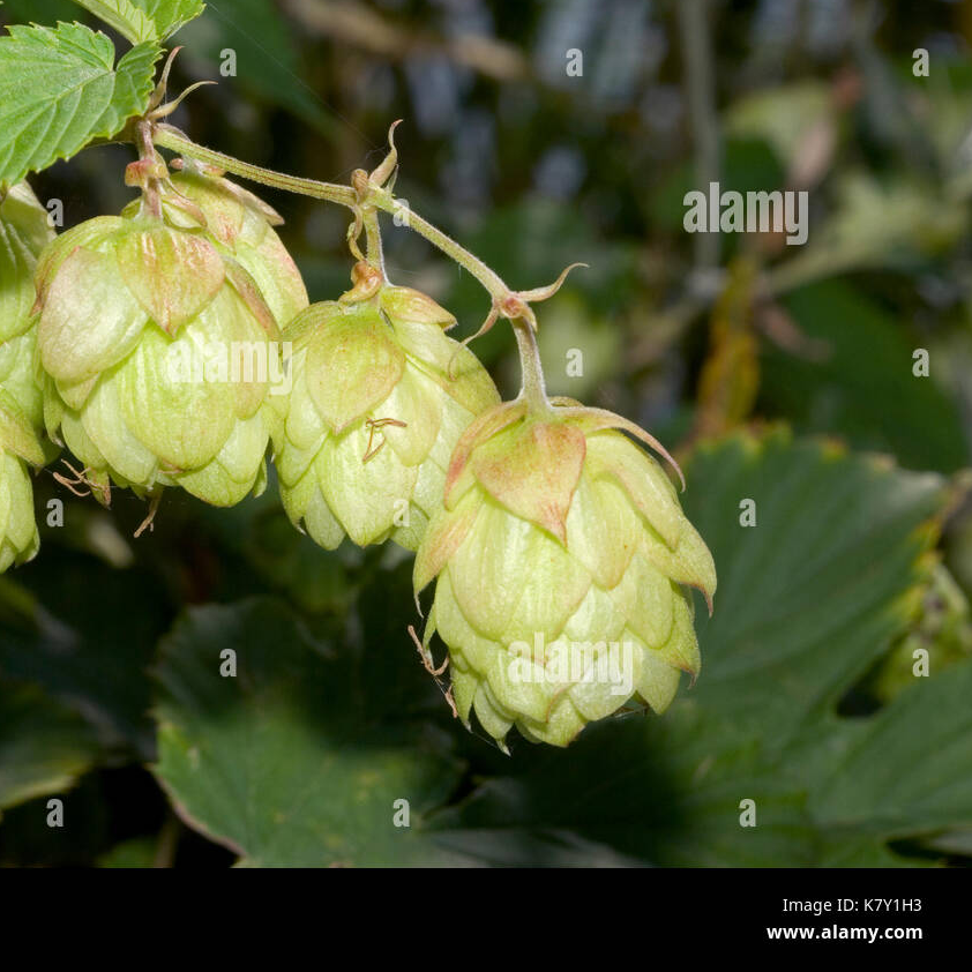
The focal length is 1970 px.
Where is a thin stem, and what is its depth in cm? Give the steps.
Location: (374, 244)
Endpoints: (158, 124), (536, 334)
Size in pixels = sqrt((536 - 158)**2 + (334 - 124)**2) = 432 px
Physical size ~ 4.4 cm
Distance = focal length * physical size / size in pixels = 1970 * 4.4 / 432 = 20.1 cm
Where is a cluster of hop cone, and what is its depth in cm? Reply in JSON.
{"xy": [210, 432], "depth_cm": 19.2}
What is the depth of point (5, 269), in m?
0.210
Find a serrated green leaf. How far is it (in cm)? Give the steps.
Location: (300, 737)
Endpoints: (159, 662), (456, 857)
Size in pixels = sqrt((456 - 159)**2 + (857 - 662)**2) = 355 px
Physical size ~ 5.1 cm
Distance = focal length * physical size / size in pixels = 1970 * 5.1 / 355 = 28.3 cm
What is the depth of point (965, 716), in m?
0.304
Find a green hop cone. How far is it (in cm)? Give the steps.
Location: (560, 573)
Endpoints: (551, 408), (573, 738)
Size in pixels = sqrt((573 - 551)**2 + (738 - 408)**2) = 331 px
Physical size ~ 3.3 cm
Distance = focal length * physical size / size in pixels = 1970 * 3.3 / 331 = 19.6 cm
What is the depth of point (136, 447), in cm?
19.5
